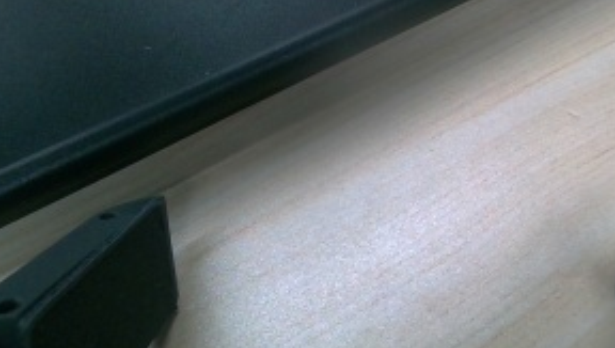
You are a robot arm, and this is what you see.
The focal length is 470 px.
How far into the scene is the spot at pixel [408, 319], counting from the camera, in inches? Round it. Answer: 4
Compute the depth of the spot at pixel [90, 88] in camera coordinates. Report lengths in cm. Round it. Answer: 13
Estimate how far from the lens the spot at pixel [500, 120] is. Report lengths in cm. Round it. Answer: 13
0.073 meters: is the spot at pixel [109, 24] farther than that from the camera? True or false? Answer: True
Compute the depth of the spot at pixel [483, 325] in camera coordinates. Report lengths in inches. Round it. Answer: 4
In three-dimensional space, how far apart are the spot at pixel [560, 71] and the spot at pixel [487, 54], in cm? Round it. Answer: 2
